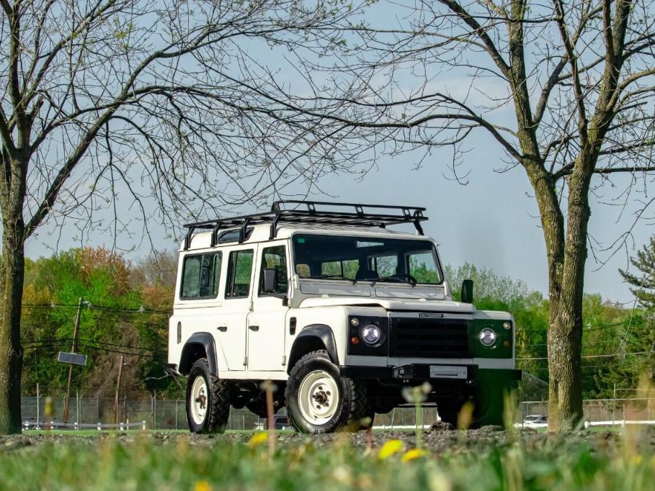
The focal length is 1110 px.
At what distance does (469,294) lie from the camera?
44.1 ft

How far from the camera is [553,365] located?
13.8m

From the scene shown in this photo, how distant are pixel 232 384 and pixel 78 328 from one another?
6329 cm

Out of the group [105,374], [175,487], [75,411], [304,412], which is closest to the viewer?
[175,487]

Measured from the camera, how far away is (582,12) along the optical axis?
1256cm

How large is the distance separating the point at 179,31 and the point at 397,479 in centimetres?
1220

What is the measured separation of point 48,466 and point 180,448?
65cm

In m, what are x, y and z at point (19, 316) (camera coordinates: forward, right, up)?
(14.99, -4.16, -0.96)

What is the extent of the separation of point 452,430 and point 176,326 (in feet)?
16.4

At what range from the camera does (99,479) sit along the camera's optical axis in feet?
13.6

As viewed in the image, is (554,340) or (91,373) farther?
(91,373)

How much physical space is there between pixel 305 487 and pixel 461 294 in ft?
31.6

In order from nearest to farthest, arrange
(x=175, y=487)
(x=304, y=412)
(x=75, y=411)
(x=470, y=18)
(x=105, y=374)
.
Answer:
(x=175, y=487) < (x=304, y=412) < (x=470, y=18) < (x=75, y=411) < (x=105, y=374)

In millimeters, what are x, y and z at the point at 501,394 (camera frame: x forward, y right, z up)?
(12391, 1949, -1670)

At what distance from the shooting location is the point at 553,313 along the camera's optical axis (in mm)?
14535

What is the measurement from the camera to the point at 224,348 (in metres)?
13.9

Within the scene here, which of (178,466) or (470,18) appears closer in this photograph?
(178,466)

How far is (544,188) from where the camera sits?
15.1 meters

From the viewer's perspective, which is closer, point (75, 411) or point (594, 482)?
point (594, 482)

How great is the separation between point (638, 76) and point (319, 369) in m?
4.98

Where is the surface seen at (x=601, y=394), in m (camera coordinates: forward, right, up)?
(75.09, 18.64, -10.13)

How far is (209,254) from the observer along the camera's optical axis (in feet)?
48.0

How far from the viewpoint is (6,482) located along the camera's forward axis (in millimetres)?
4845
